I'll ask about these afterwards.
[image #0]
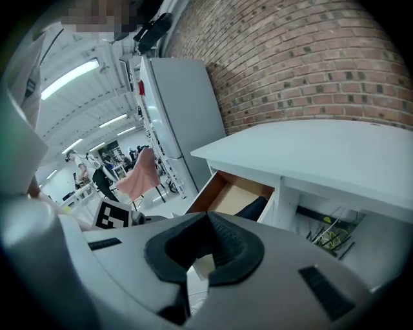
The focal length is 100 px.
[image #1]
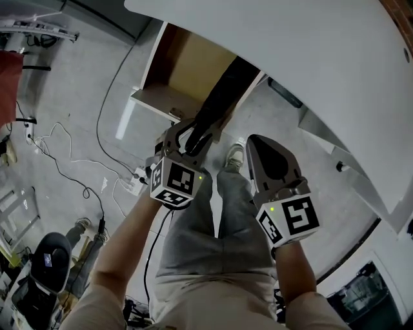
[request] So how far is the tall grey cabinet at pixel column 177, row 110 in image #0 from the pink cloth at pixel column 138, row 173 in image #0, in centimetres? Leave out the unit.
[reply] 104.7
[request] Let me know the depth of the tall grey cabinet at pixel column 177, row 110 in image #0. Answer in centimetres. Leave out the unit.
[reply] 65.4
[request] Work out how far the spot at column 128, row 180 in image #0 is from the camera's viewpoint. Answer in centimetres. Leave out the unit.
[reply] 111.8
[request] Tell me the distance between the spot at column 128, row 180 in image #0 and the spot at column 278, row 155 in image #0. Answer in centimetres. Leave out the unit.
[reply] 158.9
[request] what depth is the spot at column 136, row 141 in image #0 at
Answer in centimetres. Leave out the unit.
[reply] 446.7
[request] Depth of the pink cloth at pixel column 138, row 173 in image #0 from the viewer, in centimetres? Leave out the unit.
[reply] 118.1
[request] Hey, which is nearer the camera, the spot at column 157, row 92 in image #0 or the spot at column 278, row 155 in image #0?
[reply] spot at column 278, row 155 in image #0
